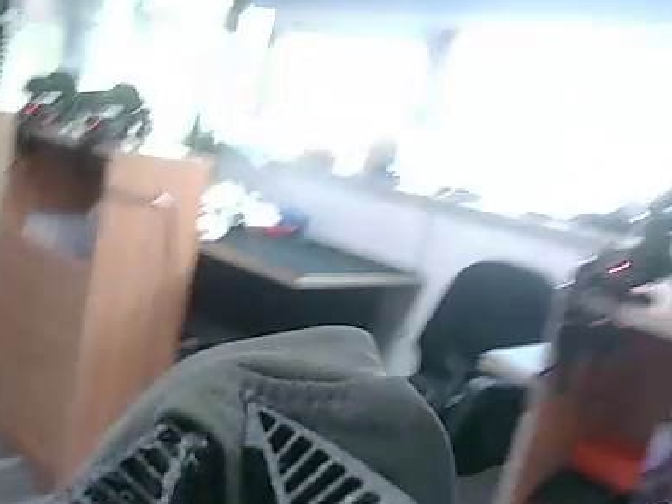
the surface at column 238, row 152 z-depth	3.035 meters.
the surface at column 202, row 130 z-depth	3.123 meters.
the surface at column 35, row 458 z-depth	2.096 meters.
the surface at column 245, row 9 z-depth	3.002 meters.
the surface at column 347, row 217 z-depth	2.672 meters.
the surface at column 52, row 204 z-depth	2.325 meters.
